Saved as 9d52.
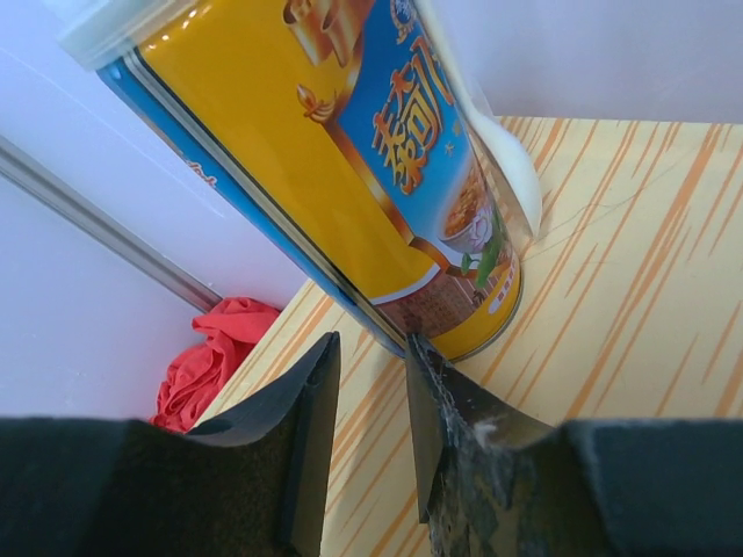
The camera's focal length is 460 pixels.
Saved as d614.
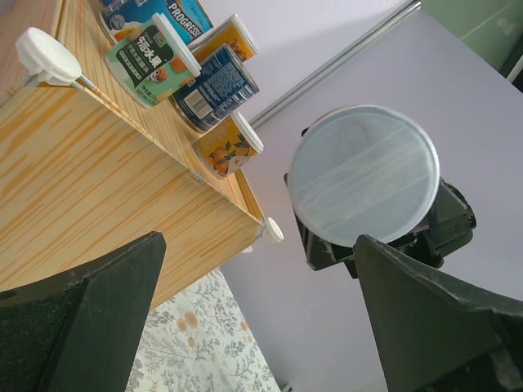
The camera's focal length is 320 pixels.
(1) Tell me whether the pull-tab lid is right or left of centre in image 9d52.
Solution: Left
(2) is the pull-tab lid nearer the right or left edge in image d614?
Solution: Right
